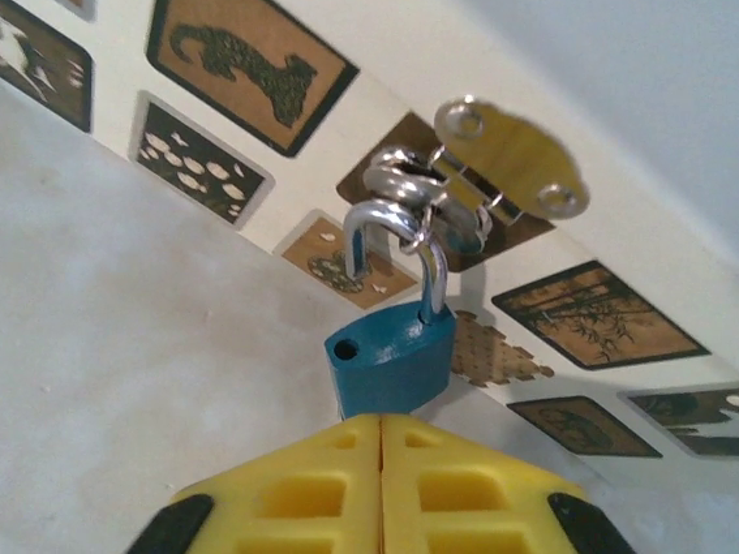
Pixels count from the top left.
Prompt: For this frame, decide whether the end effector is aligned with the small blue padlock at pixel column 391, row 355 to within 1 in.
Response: yep

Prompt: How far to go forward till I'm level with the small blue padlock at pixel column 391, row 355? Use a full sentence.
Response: Along the gripper's pointing direction, the small blue padlock at pixel column 391, row 355 lies ahead of the fingertips by 0.6 cm.

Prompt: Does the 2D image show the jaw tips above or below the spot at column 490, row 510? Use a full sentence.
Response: In the 2D image, the jaw tips are above the spot at column 490, row 510.

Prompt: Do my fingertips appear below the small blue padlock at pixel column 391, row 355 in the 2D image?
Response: Yep.

